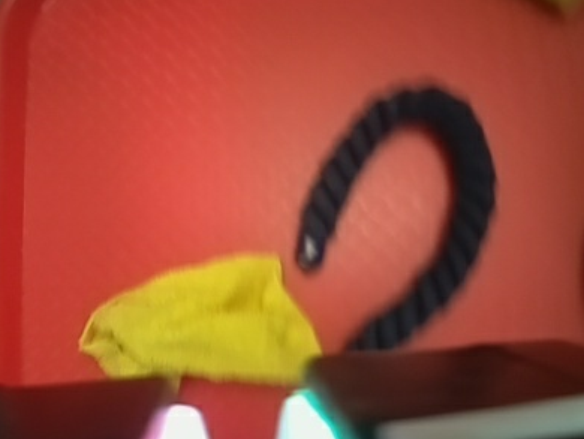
- how far the spot at (472, 225) from the yellow cloth near (201, 328)
(in inches)
- Approx. 5.2 inches.
- Measure how far the spot at (481, 273) and the spot at (26, 354) are from each other. (in inches)
- Approx. 8.9 inches.
- quick q: the yellow cloth near (201, 328) under 5 inches from the cam?
- No.
- How far from the spot at (205, 167) is the spot at (479, 24) in inches?
- Approx. 5.9 inches.
- If I'm looking through this camera, how far away is the spot at (481, 273) in inches?
- Approx. 9.1 inches.
- i need the depth for the spot at (496, 171)
(in inches)
- Approx. 9.3 inches.
